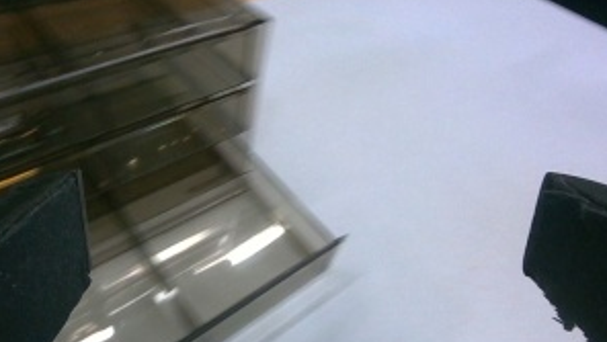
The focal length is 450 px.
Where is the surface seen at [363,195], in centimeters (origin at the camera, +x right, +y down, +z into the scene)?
(3.7, 1.5, 28.4)

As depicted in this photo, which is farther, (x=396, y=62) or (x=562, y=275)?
(x=396, y=62)

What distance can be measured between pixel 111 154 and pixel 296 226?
112mm

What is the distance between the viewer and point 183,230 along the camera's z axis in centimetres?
23.8

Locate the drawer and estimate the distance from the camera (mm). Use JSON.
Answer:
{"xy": [220, 263], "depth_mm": 230}

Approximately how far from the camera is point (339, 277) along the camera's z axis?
0.240m

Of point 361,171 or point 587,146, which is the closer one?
point 361,171

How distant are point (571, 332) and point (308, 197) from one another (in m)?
0.156

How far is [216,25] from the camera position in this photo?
19.4 cm

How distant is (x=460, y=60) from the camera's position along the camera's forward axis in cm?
42.6

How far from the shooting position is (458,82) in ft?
1.309

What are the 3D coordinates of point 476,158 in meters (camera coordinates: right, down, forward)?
(0.124, -0.009, 0.332)

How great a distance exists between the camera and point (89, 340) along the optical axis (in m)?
0.189

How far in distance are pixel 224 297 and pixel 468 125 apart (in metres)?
0.238

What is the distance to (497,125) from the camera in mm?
364

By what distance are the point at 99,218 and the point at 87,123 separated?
79 millimetres

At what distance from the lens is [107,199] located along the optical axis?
237mm

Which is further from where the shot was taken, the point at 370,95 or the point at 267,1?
the point at 267,1
